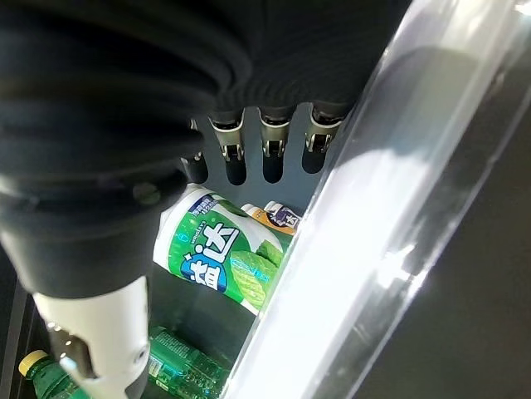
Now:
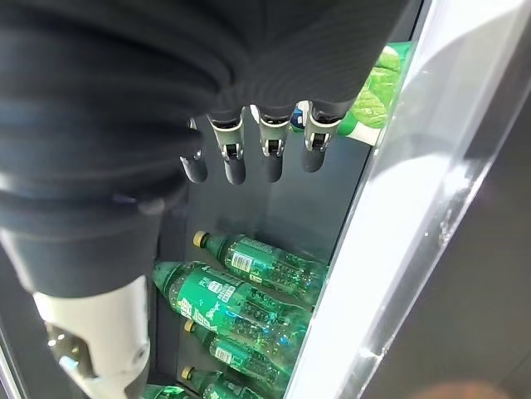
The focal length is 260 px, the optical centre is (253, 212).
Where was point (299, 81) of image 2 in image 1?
on the gripper
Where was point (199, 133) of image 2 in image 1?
on the gripper
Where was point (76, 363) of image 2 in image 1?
on the gripper
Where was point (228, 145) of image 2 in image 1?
on the gripper
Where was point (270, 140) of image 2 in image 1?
on the gripper
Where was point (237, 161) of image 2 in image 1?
on the gripper
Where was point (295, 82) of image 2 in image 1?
on the gripper
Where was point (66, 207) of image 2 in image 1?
on the gripper
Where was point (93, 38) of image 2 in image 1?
on the gripper
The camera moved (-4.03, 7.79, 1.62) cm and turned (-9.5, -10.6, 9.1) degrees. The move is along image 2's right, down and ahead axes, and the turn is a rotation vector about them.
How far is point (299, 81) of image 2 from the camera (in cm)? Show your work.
Match in image 1: it moves with the camera, so can't triangulate
Depth by eye ≈ 6.8 cm
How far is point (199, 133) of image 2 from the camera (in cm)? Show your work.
Match in image 1: it moves with the camera, so can't triangulate
Depth by eye ≈ 6.6 cm
